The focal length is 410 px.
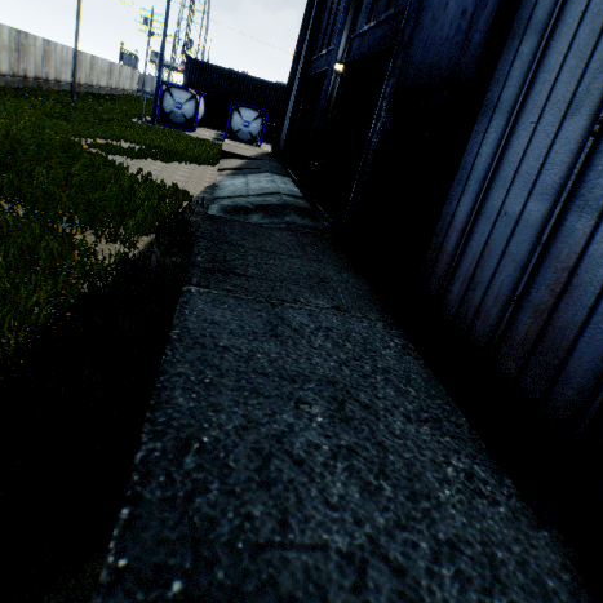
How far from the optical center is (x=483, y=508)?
128 inches

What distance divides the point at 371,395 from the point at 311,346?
0.94 metres

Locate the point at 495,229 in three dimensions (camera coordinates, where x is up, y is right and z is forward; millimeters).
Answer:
(873, 2310, 4820)

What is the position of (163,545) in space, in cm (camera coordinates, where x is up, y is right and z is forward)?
(-134, -76, 241)

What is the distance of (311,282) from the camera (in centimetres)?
675

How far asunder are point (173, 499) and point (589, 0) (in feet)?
18.9

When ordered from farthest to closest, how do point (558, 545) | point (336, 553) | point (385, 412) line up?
point (385, 412), point (558, 545), point (336, 553)

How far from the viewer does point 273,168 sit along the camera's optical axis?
19.2 metres

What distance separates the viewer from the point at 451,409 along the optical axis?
4.38 meters

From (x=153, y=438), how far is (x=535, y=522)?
2.96 meters

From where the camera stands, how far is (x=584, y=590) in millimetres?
2832

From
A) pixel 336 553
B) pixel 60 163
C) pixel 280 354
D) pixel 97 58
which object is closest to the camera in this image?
pixel 336 553

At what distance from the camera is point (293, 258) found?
25.0 feet

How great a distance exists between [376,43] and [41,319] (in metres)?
9.55

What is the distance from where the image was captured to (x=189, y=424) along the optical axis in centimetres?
327

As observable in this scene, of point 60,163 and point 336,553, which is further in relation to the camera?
point 60,163

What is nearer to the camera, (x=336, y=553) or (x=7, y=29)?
(x=336, y=553)

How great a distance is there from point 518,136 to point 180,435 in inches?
187

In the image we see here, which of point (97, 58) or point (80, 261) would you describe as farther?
point (97, 58)

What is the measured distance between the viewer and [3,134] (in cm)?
1293

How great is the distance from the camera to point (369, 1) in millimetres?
10842

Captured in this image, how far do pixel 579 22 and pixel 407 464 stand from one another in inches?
184

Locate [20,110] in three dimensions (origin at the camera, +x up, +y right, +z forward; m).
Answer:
(8.37, -12.25, 17.72)
